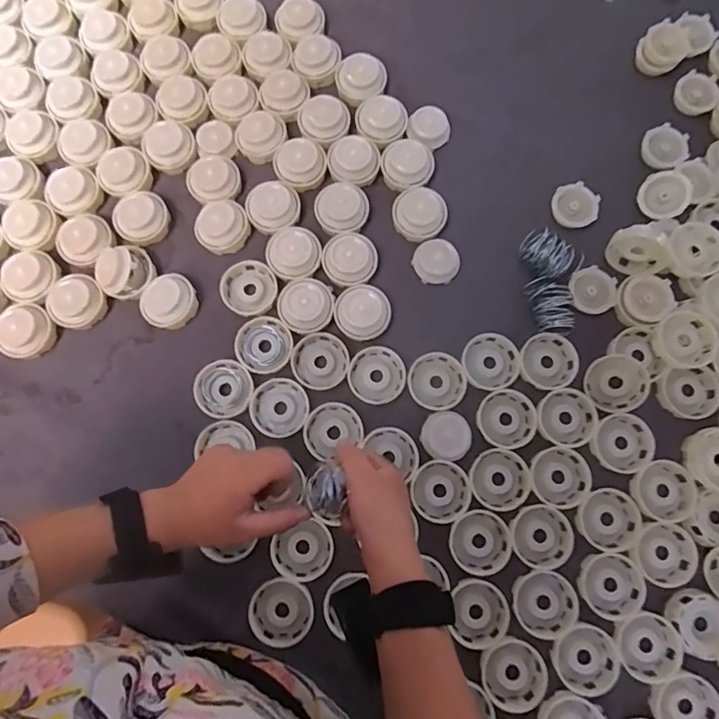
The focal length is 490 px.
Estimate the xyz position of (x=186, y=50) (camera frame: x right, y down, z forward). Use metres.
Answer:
(-0.213, -0.380, 0.603)

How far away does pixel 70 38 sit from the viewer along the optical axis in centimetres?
59.0

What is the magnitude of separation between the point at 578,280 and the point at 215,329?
40.5 cm

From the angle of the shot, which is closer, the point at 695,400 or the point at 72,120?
the point at 695,400

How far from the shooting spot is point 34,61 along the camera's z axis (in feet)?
1.894

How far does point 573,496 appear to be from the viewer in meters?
0.501

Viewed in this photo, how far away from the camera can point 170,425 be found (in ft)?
1.735

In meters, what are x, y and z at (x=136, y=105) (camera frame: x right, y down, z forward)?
(-0.256, -0.292, 0.563)

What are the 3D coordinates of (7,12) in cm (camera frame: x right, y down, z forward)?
(-42.1, -41.6, 58.6)

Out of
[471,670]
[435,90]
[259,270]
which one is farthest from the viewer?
[435,90]

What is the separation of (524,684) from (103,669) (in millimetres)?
387

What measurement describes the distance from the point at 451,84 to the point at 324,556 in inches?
22.87

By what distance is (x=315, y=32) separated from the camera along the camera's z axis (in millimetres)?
598

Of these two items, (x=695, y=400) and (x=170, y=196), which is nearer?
(x=695, y=400)

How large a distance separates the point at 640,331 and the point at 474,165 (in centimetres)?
27.2

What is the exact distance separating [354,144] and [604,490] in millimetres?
457

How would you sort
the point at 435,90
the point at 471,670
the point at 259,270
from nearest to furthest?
1. the point at 471,670
2. the point at 259,270
3. the point at 435,90

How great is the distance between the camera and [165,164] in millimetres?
563

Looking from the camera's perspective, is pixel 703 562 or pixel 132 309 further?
pixel 132 309

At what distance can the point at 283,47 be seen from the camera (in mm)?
581

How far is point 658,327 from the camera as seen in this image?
20.40 inches

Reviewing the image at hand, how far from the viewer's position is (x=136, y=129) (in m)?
0.570

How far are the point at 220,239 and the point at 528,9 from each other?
50.4 centimetres
